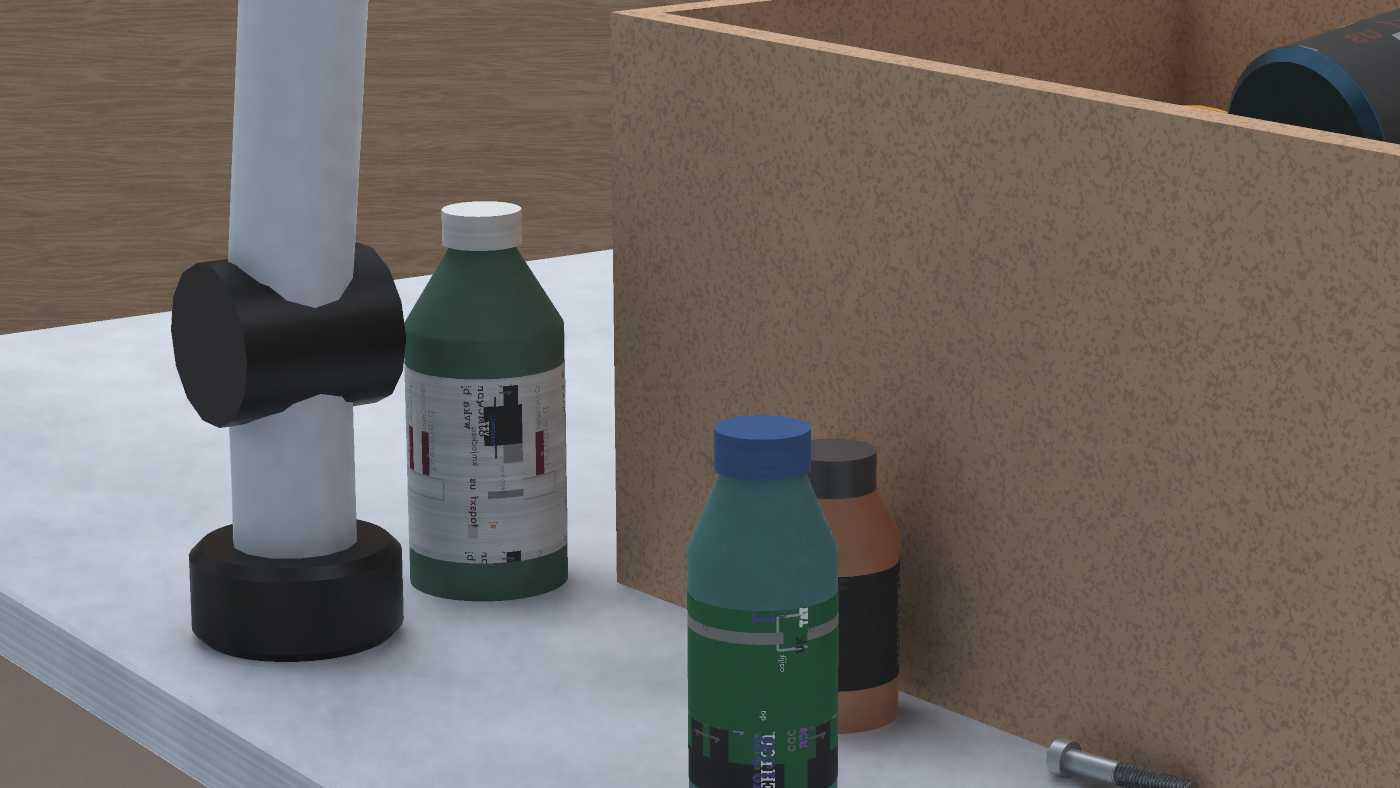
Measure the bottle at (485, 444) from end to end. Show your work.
True size ~ 15.0 cm
Opposite edges: (481, 201), (489, 600)
Apparent size = sqrt((489 - 481)**2 + (600 - 201)**2) = 399 px
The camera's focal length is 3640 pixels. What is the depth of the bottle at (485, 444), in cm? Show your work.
Distance from the camera = focal length * true size / apparent size = 3640 * 15.0 / 399 = 136.8 cm
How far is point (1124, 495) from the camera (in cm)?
116.2
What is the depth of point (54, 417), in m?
1.650
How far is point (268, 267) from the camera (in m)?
1.279
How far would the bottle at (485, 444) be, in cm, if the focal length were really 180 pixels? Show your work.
Distance from the camera = focal length * true size / apparent size = 180 * 15.0 / 399 = 6.8 cm
